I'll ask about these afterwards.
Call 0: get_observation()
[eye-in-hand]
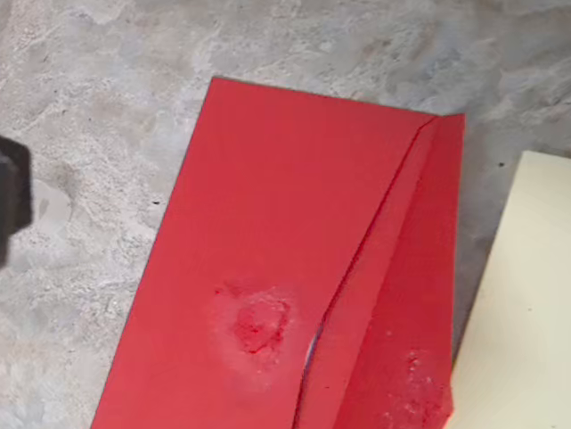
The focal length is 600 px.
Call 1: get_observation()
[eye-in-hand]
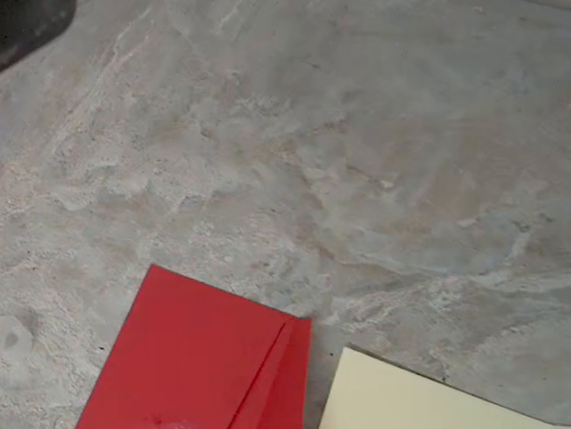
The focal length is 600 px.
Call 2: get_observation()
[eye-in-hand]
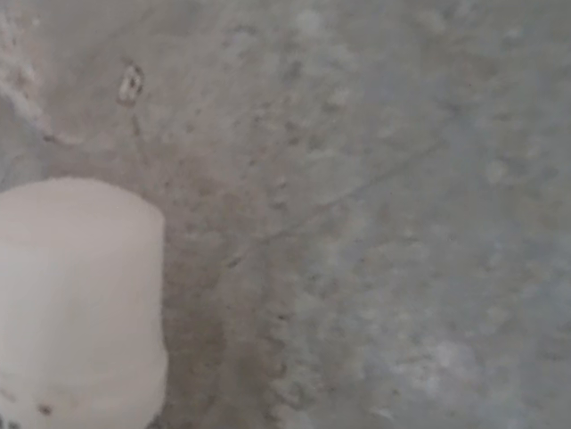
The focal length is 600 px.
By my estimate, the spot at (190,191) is 3.4 inches from the camera.
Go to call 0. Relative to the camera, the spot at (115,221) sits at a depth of 13.2 inches.
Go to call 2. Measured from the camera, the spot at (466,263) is 3.7 inches away.
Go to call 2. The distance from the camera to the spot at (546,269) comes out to 3.7 inches.
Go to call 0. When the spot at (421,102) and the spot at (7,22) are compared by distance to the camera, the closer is the spot at (421,102).
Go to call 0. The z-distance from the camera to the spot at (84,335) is 12.7 inches.
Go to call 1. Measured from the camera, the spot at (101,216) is 18.8 inches away.
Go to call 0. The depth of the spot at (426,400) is 9.9 inches.
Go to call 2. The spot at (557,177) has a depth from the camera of 3.6 inches.
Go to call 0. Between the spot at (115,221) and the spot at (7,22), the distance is 6.8 inches.
